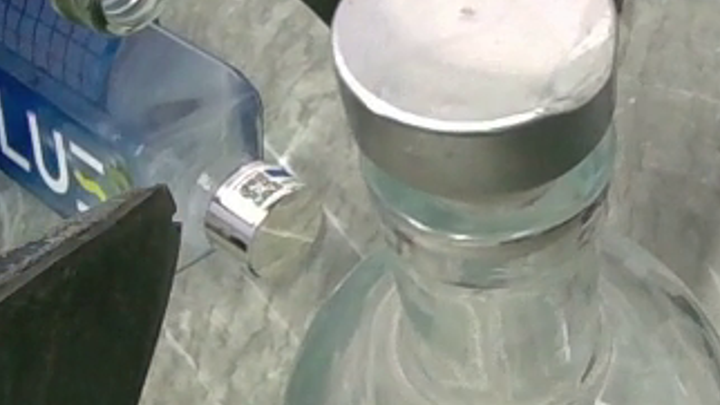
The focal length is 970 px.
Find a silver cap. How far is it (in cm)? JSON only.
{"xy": [475, 19], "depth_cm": 10.9}
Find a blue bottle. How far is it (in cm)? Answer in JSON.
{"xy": [92, 112], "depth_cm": 32.0}
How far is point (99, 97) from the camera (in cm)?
32.6
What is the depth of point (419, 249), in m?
0.121
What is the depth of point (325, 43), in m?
0.457
